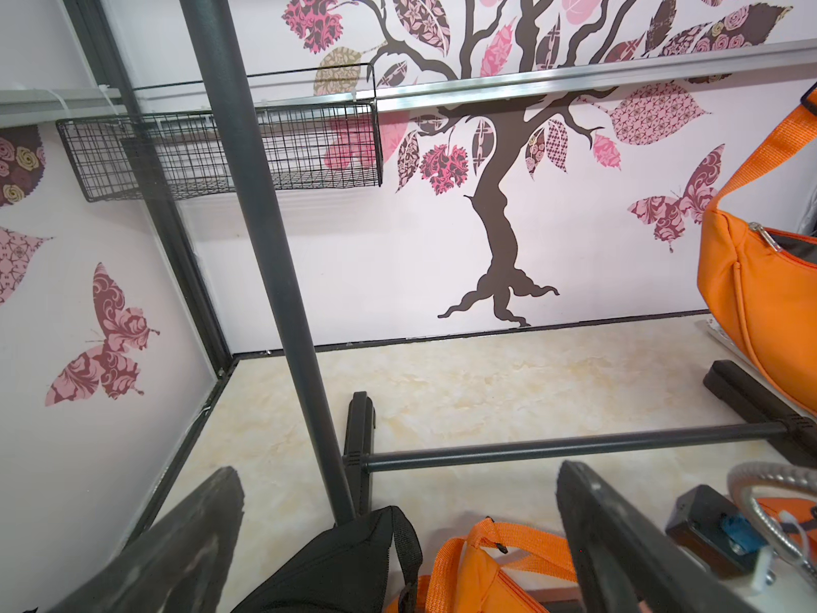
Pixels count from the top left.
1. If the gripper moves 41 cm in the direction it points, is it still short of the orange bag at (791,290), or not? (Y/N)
N
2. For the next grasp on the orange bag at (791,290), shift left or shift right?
right
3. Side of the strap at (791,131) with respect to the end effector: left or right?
right
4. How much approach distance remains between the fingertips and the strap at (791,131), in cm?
24.6 cm
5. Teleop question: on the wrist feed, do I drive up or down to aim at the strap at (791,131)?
up
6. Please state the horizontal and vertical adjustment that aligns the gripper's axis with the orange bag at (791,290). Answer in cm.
right 34.4 cm, down 4.3 cm
